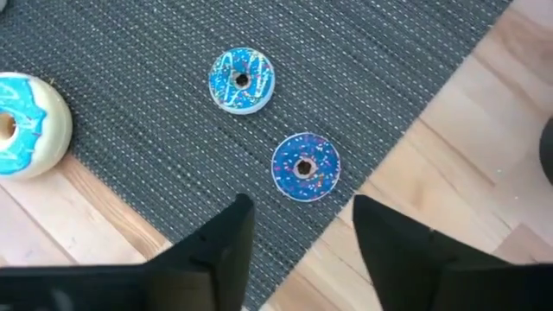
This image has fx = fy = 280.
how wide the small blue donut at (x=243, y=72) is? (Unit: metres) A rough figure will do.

roughly 0.05 metres

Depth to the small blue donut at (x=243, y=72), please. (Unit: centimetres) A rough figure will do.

20 centimetres.

